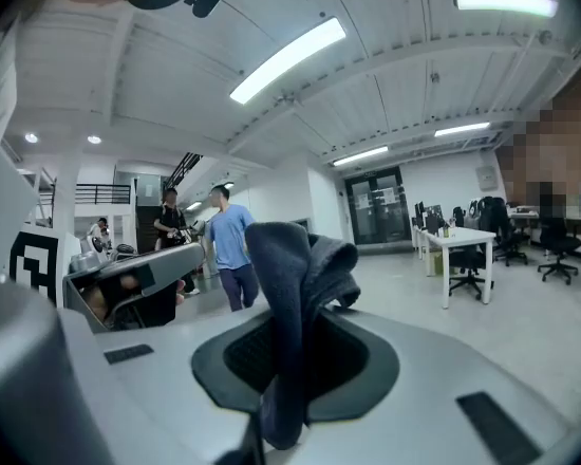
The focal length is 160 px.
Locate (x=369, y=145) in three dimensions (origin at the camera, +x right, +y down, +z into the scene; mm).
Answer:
(1699, -1889, 2931)

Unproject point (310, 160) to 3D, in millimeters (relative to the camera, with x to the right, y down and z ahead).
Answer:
(423, -1596, 3277)

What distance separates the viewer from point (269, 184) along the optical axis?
3.739 m

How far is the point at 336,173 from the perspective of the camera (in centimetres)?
449.1

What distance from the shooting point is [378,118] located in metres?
2.203

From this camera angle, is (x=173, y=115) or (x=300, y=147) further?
(x=300, y=147)

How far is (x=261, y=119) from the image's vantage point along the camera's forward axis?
2067 mm

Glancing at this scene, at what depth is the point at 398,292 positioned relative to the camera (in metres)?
1.935

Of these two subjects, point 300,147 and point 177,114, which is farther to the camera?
point 300,147

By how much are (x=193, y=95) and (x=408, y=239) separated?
5.629m

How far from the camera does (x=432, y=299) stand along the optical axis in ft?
4.800

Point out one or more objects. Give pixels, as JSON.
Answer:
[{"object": "cloth", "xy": [292, 267]}]

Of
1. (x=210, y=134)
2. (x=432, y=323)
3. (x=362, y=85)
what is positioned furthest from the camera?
(x=210, y=134)

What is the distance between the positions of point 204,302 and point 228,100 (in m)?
2.877

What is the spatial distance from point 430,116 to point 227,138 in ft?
12.650

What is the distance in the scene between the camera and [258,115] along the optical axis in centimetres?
204.0

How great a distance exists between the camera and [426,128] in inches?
85.33

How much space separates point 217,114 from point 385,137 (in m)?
3.202
